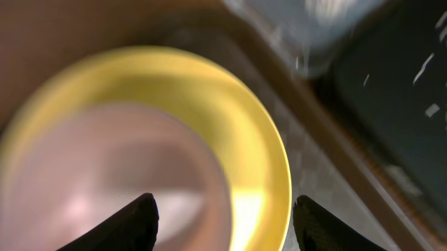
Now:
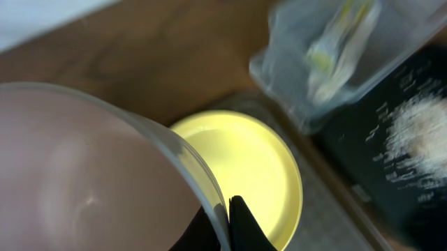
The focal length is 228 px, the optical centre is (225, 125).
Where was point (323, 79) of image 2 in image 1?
out of view
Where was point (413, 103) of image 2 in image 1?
out of view
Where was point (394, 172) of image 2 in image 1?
out of view
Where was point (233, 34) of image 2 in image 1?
out of view
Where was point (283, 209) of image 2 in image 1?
[259, 213]
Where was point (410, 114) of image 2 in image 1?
out of view
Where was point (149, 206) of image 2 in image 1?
out of view
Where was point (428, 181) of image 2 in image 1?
out of view
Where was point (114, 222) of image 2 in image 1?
out of view
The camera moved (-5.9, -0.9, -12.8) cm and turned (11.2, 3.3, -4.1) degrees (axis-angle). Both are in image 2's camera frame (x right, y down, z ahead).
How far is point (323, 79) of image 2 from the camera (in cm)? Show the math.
In image 1: out of view, so can't triangulate
Depth by eye ≈ 32.2 cm
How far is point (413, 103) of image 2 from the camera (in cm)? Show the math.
In image 1: out of view, so can't triangulate
Depth by eye ≈ 34.4 cm
